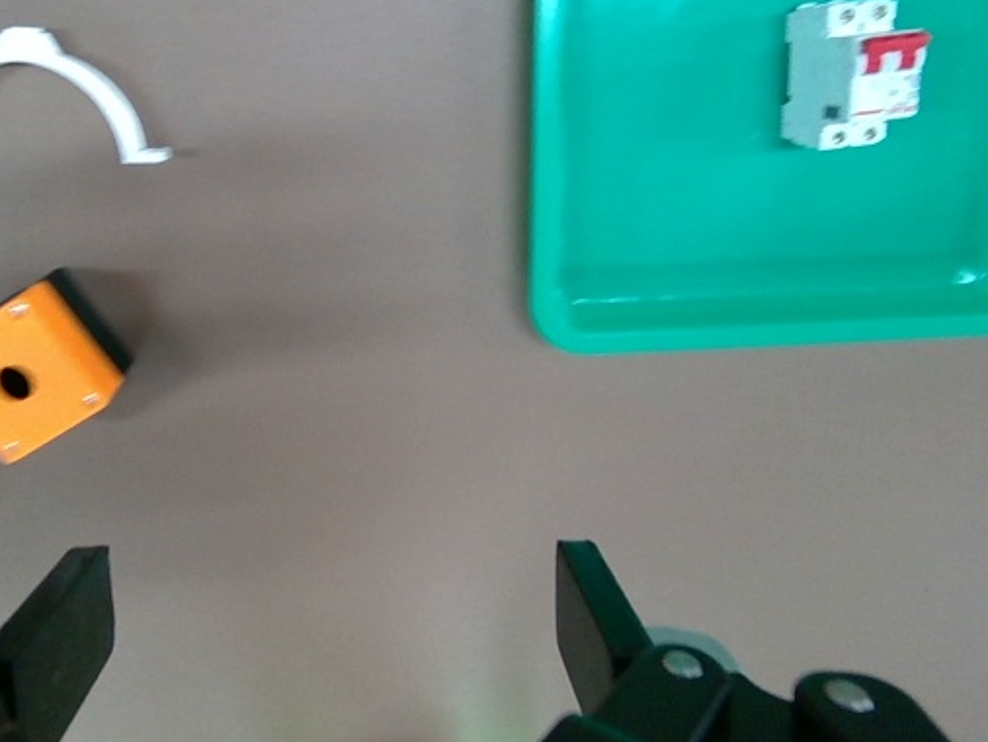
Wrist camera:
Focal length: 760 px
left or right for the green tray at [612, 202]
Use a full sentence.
Aligning the TCP with the green tray at [612, 202] requires a shift to the right.
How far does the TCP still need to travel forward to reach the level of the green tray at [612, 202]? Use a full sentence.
Counting only the direction the gripper points, the green tray at [612, 202] is ahead of the jaw tips by 31.2 centimetres.
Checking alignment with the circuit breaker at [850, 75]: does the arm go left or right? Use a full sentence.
For alignment with the circuit breaker at [850, 75], the direction of travel is right.
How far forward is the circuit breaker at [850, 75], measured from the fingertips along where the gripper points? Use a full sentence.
Moving straight along its axis, the tool tip reaches the level of the circuit breaker at [850, 75] after 24.2 centimetres.
